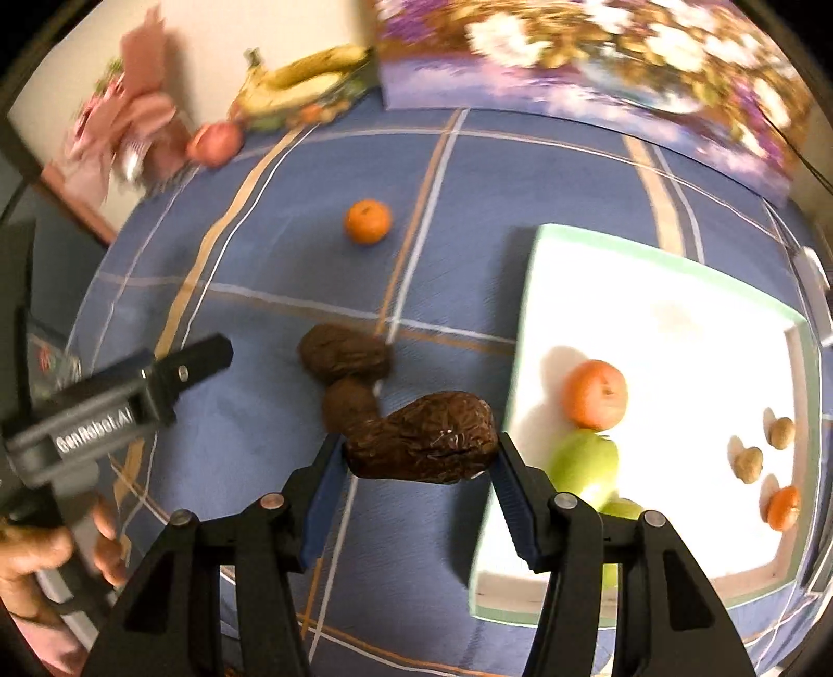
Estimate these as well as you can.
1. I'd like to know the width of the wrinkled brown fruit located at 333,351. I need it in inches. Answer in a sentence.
The real width of the wrinkled brown fruit located at 333,351 is roughly 1.2 inches.
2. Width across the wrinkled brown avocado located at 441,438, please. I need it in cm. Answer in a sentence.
The span of the wrinkled brown avocado located at 441,438 from edge to edge is 2.7 centimeters.
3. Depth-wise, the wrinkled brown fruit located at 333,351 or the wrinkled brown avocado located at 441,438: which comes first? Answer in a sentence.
Of the wrinkled brown fruit located at 333,351 and the wrinkled brown avocado located at 441,438, nearest the camera position is the wrinkled brown avocado.
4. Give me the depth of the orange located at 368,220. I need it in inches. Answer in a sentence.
In camera coordinates, the orange located at 368,220 has a depth of 8.4 inches.
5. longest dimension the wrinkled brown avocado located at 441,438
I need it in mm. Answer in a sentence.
From one end to the other, the wrinkled brown avocado located at 441,438 is roughly 51 millimeters.
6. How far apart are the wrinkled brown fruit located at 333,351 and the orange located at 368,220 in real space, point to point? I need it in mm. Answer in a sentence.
The direct distance between the wrinkled brown fruit located at 333,351 and the orange located at 368,220 works out to 103 millimeters.
